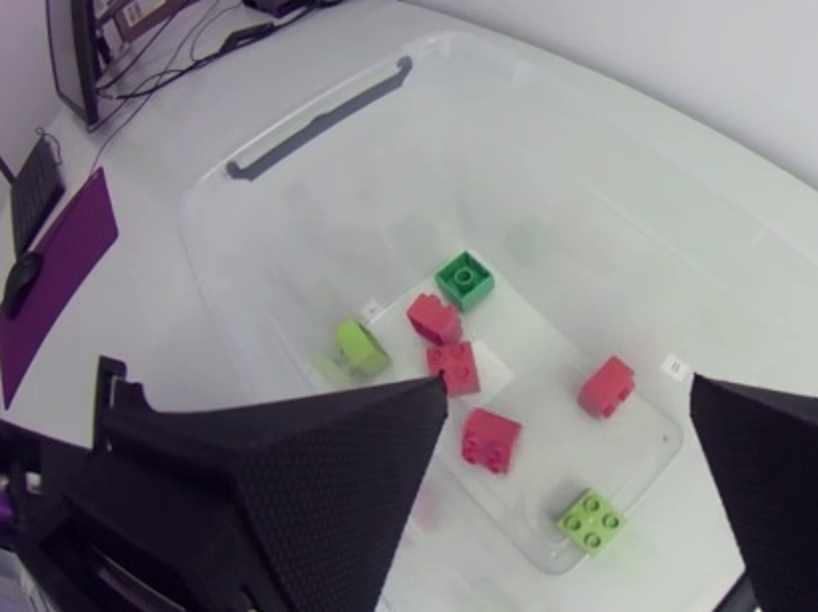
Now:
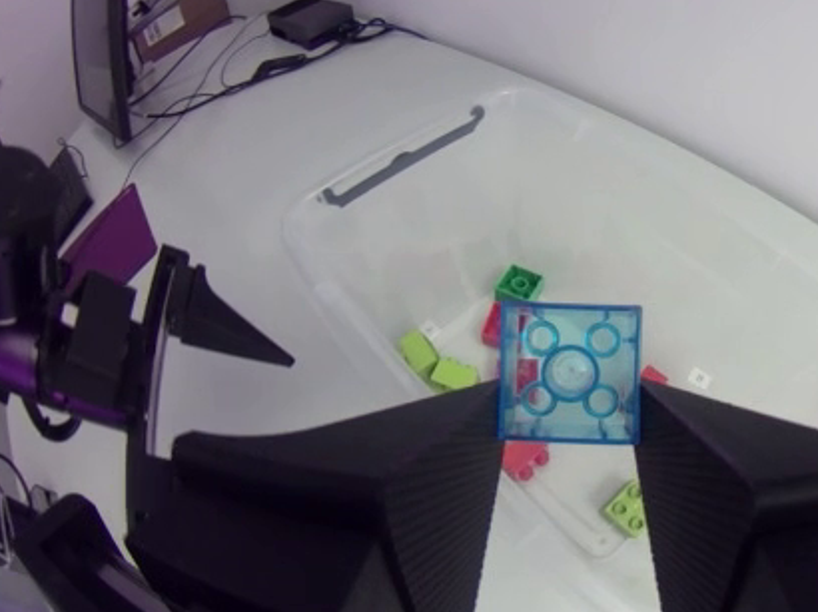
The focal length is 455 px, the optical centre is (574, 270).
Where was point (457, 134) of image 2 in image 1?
[381, 90]
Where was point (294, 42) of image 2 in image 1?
[264, 11]
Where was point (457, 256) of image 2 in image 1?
[395, 230]
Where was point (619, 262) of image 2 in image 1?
[573, 236]
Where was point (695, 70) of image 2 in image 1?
[678, 20]
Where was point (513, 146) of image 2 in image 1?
[451, 102]
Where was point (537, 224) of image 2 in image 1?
[484, 192]
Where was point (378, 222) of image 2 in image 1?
[293, 197]
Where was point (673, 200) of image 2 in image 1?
[630, 160]
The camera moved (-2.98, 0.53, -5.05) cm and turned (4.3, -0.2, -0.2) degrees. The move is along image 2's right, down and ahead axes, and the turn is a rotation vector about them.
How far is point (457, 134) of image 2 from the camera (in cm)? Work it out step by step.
Match in image 1: (381, 90)
Lens distortion: too large to triangulate
Depth ≈ 28.1 cm
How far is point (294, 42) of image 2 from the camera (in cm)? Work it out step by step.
Match in image 1: (264, 11)
Lens distortion: too large to triangulate
Depth ≈ 72.1 cm
